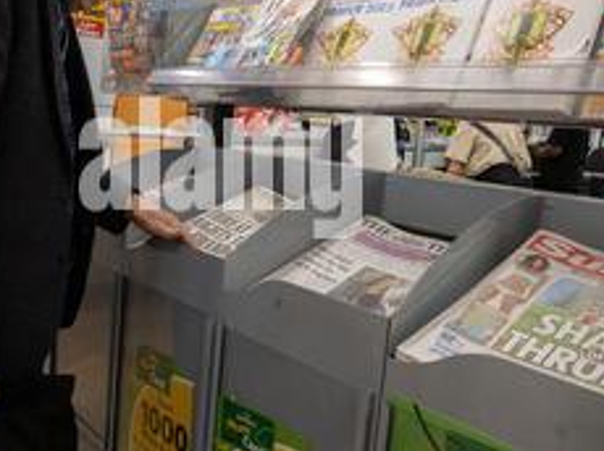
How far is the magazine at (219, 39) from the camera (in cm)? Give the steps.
Edges: (186, 63), (253, 4)
Physical size: about 26.3 cm
Apparent size = sqrt((253 - 186)^2 + (63 - 4)^2) = 89 px
Focal length: about 680 px
Distance from the camera = focal length * physical size / apparent size = 680 * 26.3 / 89 = 200.9 cm
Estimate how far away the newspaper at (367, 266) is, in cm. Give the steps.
Edges: (266, 279), (447, 244)
Physical size: about 35.1 cm
Apparent size = sqrt((447 - 266)^2 + (279 - 244)^2) = 184 px
Distance from the camera = focal length * physical size / apparent size = 680 * 35.1 / 184 = 129.7 cm
